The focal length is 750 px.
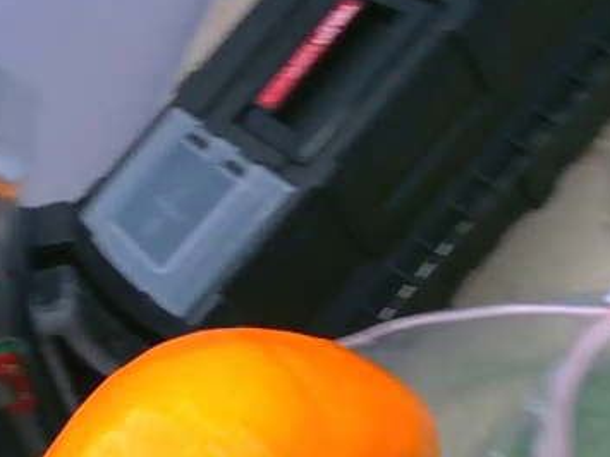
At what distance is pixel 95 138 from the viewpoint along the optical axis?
85.0 cm

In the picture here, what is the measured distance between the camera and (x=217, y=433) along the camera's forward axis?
9.5cm

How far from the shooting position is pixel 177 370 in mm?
104

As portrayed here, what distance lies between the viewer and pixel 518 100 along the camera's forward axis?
0.493 metres

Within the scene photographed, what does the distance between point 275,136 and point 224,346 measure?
1.207 feet

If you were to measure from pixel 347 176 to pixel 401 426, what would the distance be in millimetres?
341

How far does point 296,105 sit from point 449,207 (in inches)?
4.60

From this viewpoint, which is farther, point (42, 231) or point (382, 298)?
point (382, 298)

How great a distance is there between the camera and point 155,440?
0.095m

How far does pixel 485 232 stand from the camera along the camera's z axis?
53.9 centimetres

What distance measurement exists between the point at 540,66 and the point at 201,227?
0.236 metres

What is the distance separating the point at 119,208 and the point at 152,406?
424 millimetres

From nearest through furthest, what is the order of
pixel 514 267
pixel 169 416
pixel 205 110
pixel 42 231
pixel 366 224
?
pixel 169 416
pixel 42 231
pixel 366 224
pixel 205 110
pixel 514 267

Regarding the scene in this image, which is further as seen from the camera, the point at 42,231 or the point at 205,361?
the point at 42,231

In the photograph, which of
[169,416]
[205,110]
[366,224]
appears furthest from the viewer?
[205,110]

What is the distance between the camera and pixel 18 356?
6.91 inches

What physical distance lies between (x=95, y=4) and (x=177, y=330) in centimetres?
68.5

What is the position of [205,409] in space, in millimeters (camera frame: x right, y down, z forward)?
(-14, 24, 98)

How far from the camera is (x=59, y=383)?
19.0cm

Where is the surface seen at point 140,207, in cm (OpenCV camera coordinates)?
(-11.2, -1.4, 49.8)

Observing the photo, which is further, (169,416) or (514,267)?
(514,267)

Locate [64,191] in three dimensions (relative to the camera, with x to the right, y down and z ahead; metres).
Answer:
(-0.271, -0.041, 0.823)

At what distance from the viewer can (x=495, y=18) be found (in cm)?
45.9
